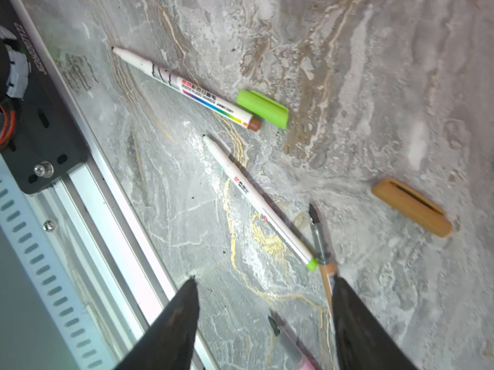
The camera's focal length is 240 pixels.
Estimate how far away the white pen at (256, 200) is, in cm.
17.9
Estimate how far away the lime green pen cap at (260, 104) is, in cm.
17.9
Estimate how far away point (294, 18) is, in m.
0.179
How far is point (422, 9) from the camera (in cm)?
16.7
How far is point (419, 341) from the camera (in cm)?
19.2
